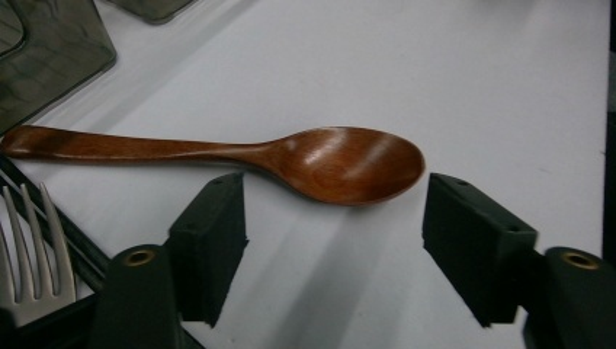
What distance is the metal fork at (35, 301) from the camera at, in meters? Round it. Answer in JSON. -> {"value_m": 0.11}
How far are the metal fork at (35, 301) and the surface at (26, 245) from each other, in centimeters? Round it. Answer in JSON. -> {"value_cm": 3}
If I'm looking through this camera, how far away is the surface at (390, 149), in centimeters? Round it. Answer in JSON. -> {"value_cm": 15}
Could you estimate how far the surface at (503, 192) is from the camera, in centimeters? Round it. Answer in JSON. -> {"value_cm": 17}
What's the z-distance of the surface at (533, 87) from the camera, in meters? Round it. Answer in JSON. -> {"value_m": 0.21}
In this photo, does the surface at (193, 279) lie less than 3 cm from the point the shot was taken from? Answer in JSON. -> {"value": false}
